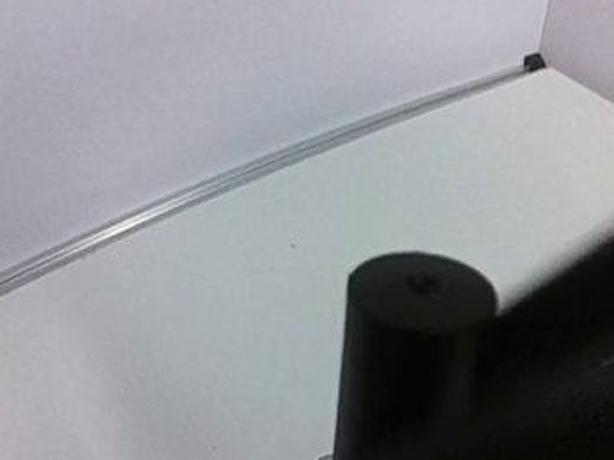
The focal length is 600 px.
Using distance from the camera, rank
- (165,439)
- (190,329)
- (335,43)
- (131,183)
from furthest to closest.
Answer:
1. (335,43)
2. (131,183)
3. (190,329)
4. (165,439)

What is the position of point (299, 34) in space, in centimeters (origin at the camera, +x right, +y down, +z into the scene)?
(-1.0, -19.4, 58.0)

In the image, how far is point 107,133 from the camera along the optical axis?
52.6cm

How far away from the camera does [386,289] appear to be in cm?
5.9

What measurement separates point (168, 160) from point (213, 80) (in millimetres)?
88

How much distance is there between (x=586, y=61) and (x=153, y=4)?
569 millimetres

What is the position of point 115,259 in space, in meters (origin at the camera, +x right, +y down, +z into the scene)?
(-0.170, 0.024, 0.519)

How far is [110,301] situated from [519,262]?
34.7 centimetres

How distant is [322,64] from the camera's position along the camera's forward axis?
0.62 meters

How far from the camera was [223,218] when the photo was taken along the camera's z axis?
550mm

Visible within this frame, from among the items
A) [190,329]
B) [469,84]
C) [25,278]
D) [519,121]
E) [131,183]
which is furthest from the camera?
[469,84]

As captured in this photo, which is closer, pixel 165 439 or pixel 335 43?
pixel 165 439

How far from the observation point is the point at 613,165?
0.59 meters

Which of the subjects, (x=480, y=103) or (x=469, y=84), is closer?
(x=480, y=103)

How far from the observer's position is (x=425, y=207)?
1.804 feet

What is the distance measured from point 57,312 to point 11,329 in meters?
0.04

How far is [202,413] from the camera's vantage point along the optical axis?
402 millimetres

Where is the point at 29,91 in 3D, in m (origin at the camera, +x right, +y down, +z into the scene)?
(-0.234, -0.116, 0.462)

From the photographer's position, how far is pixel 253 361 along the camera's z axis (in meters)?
0.43

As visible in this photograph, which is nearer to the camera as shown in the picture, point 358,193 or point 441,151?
point 358,193

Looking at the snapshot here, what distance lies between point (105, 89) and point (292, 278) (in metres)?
0.23

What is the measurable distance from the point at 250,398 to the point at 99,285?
17.7 cm

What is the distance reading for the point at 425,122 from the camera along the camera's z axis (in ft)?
2.16
